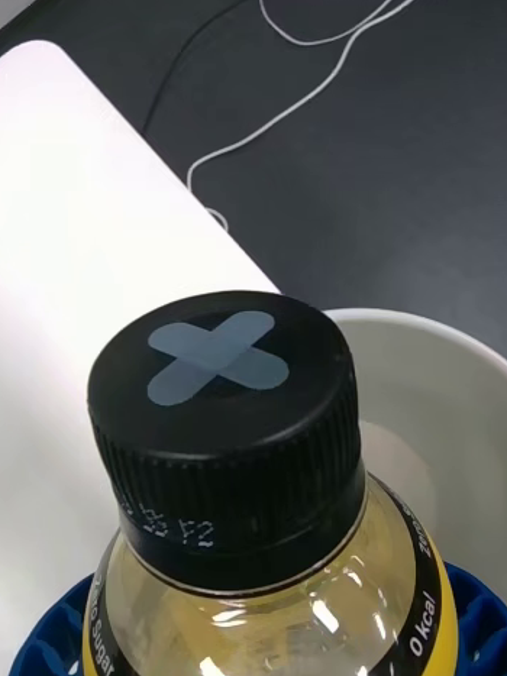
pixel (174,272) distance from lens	0.55 m
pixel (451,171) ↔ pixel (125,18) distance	0.96 m
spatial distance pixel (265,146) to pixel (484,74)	0.56 m
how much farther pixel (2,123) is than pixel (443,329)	0.35 m
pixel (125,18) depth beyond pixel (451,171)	0.24 m
